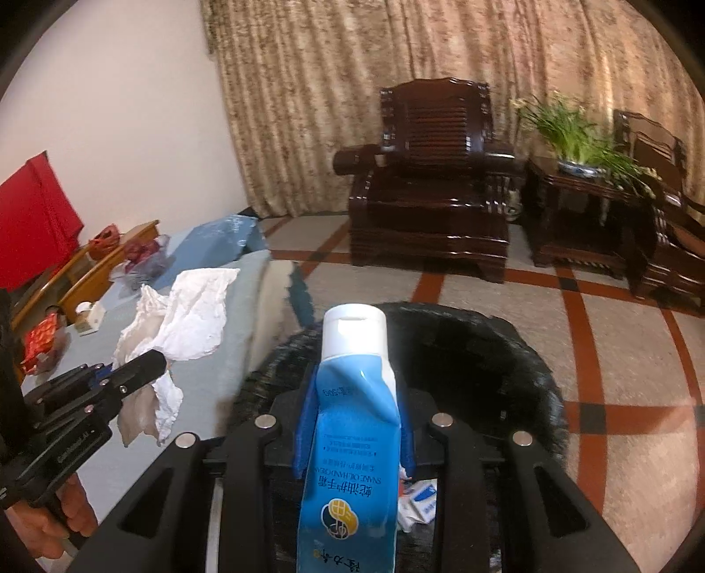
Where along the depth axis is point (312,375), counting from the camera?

10.8 cm

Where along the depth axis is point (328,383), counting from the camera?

10.0 cm

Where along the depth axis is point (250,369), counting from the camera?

34.9 cm

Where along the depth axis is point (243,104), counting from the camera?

188.9 cm

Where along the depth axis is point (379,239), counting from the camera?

132.7 cm

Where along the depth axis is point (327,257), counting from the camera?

164.4 cm

